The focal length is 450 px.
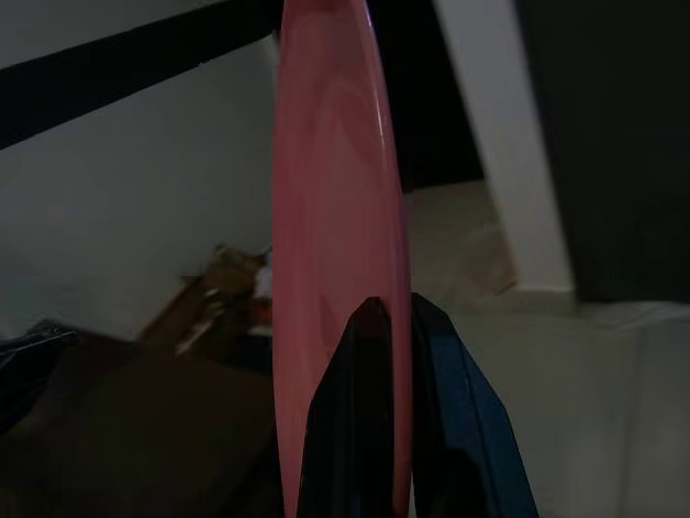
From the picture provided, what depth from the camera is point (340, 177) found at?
14.4cm

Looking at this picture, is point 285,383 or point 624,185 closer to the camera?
point 285,383

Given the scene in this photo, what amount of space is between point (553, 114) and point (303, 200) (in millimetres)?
879

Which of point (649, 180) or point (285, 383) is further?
point (649, 180)

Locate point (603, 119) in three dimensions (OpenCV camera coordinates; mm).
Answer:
(500, -270, 852)

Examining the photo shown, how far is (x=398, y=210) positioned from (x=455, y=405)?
0.032 metres

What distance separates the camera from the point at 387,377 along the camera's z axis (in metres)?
0.075

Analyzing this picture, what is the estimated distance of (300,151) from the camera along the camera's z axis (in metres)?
0.173

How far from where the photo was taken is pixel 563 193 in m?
0.975

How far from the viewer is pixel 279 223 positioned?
20.4 cm

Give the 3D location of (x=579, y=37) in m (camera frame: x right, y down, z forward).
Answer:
(0.429, -0.404, 0.804)

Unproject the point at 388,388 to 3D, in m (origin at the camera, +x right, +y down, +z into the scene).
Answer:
(0.007, 0.021, 0.073)

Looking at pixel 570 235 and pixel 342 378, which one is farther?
pixel 570 235

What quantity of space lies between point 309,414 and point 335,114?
0.097 meters

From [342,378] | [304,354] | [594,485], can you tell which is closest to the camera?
[342,378]

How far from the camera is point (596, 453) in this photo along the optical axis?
2.705ft

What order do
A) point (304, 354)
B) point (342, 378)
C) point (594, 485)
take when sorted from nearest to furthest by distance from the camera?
point (342, 378), point (304, 354), point (594, 485)

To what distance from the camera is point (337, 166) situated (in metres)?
0.145

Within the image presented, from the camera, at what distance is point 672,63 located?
76.8 centimetres

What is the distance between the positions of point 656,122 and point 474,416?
3.186ft

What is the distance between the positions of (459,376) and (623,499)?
919mm

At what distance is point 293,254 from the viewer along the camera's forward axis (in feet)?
0.637

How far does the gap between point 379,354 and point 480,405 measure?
1.8cm
